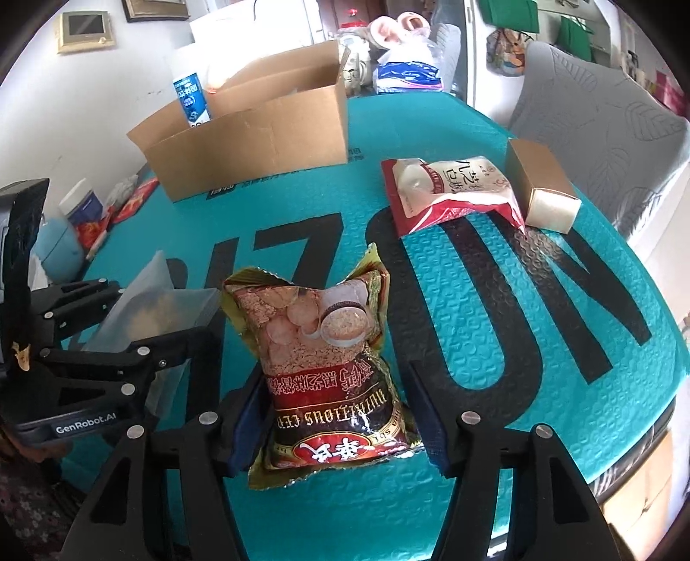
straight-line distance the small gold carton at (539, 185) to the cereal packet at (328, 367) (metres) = 0.19
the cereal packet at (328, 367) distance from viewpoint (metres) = 0.08
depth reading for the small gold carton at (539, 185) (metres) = 0.14
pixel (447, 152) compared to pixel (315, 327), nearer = pixel (315, 327)
